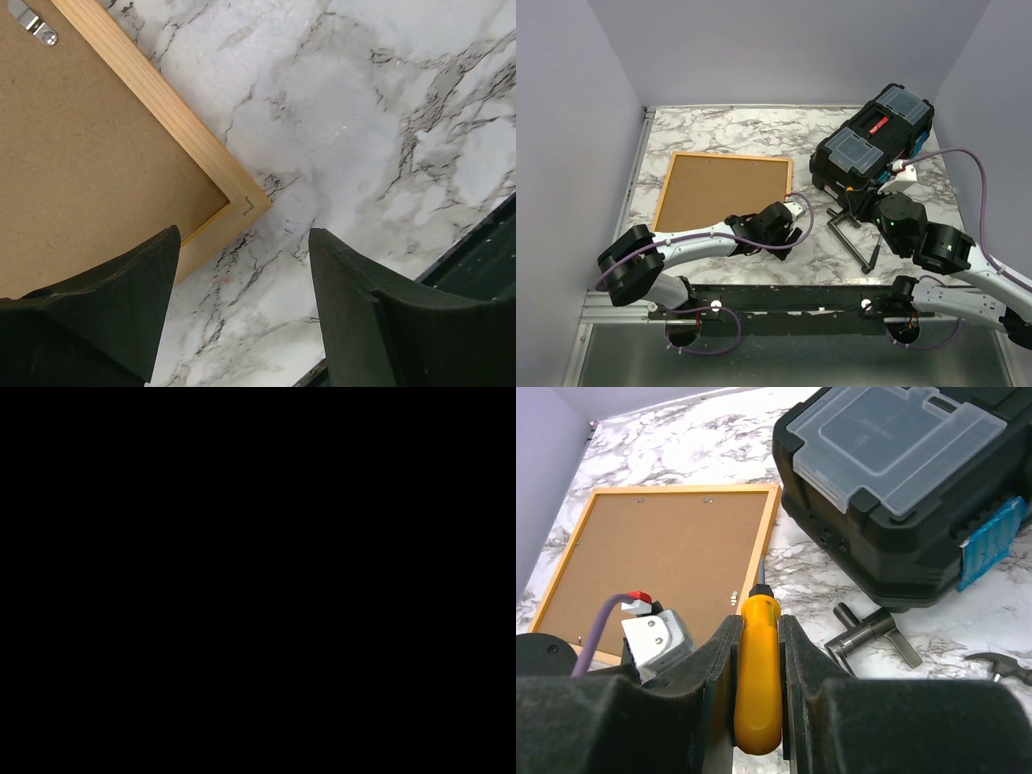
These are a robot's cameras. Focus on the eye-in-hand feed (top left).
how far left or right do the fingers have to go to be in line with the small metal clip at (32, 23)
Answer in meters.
left: 0.096 meters

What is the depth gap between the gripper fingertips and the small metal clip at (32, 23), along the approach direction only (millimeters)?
~69 millimeters

